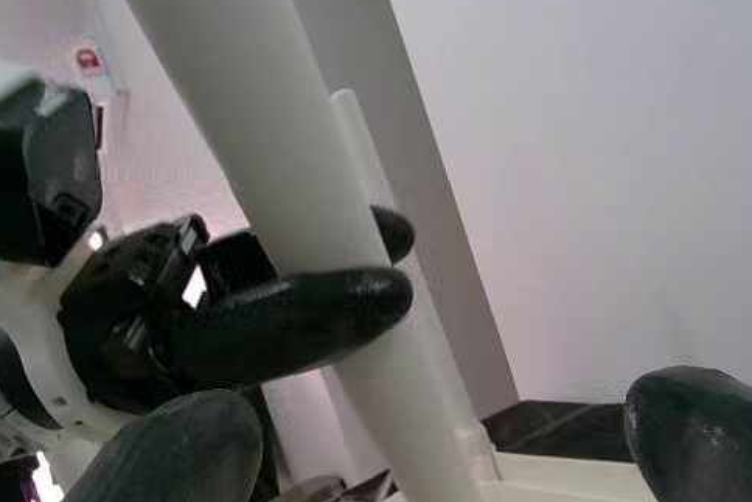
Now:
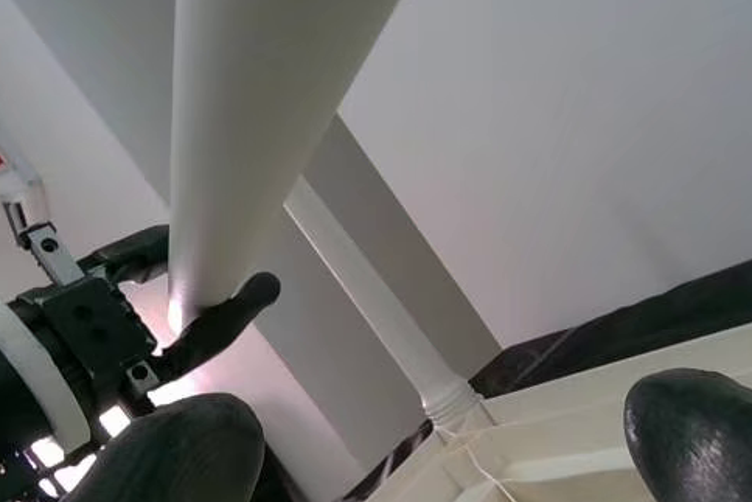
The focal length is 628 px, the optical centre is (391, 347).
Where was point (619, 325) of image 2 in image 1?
hidden
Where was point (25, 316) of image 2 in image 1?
moved
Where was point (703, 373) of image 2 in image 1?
on the gripper
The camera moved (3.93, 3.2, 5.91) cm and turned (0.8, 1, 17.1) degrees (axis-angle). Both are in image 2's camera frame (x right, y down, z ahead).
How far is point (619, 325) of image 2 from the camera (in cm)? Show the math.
In image 1: hidden, so can't triangulate
Estimated depth ≈ 69.2 cm
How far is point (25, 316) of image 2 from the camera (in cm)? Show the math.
In image 1: it moved, so can't triangulate
Estimated depth ≈ 22.5 cm
